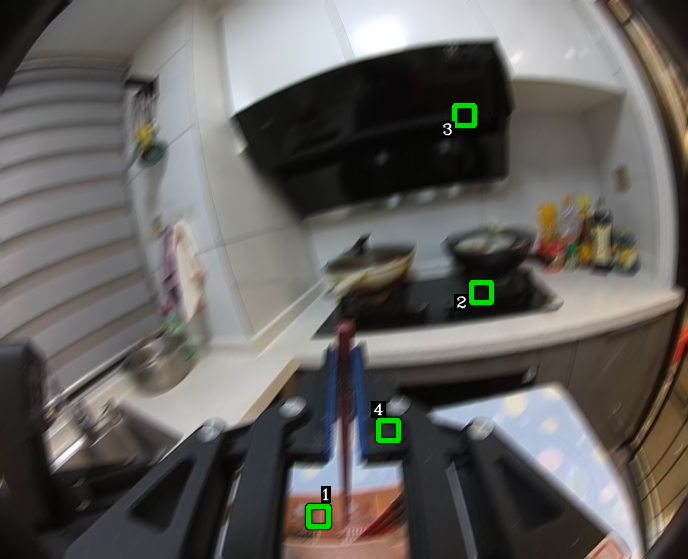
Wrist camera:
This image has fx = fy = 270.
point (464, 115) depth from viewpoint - 0.63 m
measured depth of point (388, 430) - 0.07 m
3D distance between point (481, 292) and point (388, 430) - 0.83 m
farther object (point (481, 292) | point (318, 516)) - point (481, 292)
